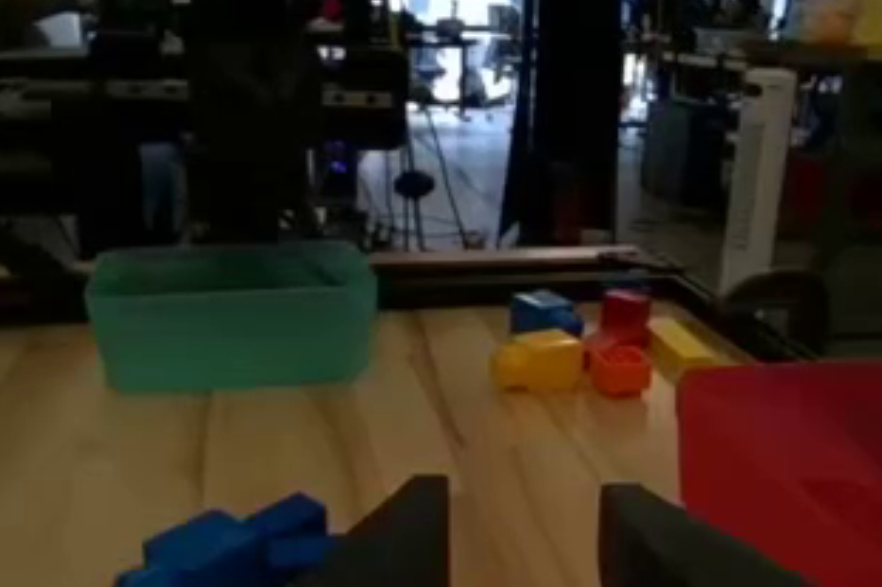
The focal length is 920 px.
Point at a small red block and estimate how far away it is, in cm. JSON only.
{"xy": [616, 364], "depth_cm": 59.5}
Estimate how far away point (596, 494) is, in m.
0.478
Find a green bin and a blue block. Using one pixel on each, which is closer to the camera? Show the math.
Green bin: at (231, 316), depth: about 57.4 cm
Blue block: at (296, 514), depth: about 39.2 cm
Comparison: 39.2 < 57.4
Closer: blue block
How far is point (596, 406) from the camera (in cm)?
58.4
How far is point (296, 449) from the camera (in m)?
0.520
